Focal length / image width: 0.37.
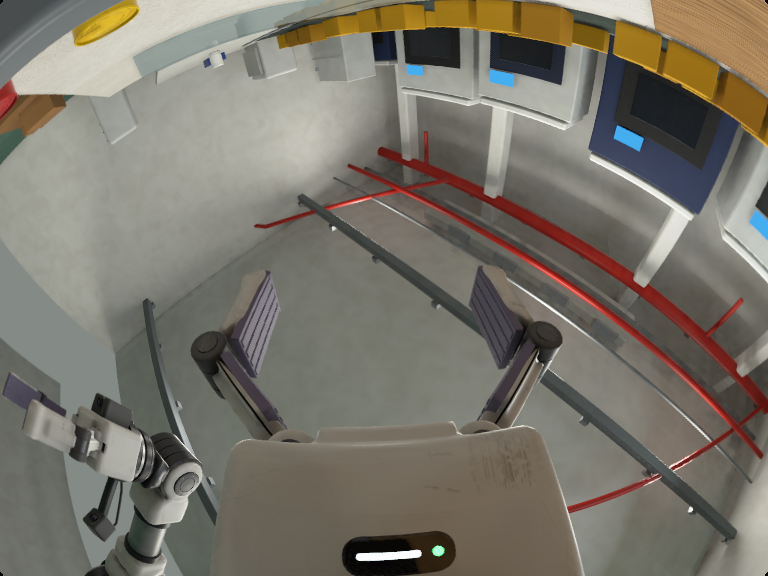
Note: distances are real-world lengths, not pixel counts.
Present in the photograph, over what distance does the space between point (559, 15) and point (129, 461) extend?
1.770 m

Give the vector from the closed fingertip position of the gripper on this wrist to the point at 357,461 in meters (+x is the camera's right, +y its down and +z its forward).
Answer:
(-0.001, 0.034, -0.088)

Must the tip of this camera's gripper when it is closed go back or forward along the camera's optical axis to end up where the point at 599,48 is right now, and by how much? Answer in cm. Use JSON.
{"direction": "forward", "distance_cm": 84.4}

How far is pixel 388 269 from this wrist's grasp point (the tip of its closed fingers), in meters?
5.264

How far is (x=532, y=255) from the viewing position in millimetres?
4717

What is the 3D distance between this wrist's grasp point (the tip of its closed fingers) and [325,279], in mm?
5369

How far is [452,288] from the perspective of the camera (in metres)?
4.957

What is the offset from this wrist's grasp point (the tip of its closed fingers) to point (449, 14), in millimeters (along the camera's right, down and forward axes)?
(366, -1512, 912)

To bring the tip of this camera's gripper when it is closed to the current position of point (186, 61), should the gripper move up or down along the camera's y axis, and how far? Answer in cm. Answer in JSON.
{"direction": "up", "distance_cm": 195.7}

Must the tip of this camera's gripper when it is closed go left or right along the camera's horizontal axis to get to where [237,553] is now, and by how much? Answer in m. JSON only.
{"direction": "left", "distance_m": 0.021}

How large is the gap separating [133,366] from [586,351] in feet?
28.939

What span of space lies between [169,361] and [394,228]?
216.88 inches

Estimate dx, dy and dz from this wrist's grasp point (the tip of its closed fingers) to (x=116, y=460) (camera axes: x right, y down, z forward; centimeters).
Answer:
(-23.4, 15.4, 0.6)

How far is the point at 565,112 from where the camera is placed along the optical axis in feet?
8.214

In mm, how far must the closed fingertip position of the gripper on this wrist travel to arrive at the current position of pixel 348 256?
5664

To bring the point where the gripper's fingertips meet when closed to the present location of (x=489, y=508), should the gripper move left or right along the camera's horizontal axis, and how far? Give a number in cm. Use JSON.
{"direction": "right", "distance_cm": 2.4}

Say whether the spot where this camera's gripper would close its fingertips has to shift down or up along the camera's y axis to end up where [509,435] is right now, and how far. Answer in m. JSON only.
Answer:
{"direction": "down", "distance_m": 0.032}

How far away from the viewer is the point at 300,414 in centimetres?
377.5

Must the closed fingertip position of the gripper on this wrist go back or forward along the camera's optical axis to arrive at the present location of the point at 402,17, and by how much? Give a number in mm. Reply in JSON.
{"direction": "forward", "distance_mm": 1109}

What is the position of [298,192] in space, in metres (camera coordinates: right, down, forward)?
(-2.017, -2.253, 6.332)
